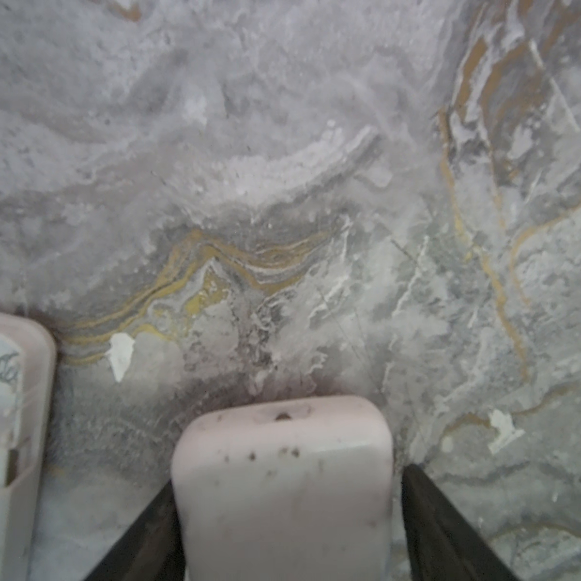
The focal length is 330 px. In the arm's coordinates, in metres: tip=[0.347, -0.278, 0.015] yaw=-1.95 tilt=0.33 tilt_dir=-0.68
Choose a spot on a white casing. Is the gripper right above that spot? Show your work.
White casing: at (282, 487)
Going straight down, the gripper lands at: (293, 488)
Gap right in the picture ≈ -0.004 m
Gap up in the picture ≈ 0.013 m
Picture right, in the arm's axes = (cos(yaw), sin(yaw)) = (cos(-1.95), sin(-1.95)) = (-0.370, -0.929)
Picture up, in the arm's axes = (-sin(yaw), cos(yaw)) = (0.929, -0.370)
Move = gap right * picture right + gap up * picture up = -0.004 * (-0.370, -0.929) + 0.013 * (0.929, -0.370) = (0.014, -0.001) m
Goal = tip + move = (0.347, -0.278) + (0.014, -0.001) = (0.361, -0.279) m
Length of the move = sqrt(0.014^2 + (-0.001)^2) = 0.014 m
Lined up (within 0.02 m)? 0.014 < 0.02, so yes
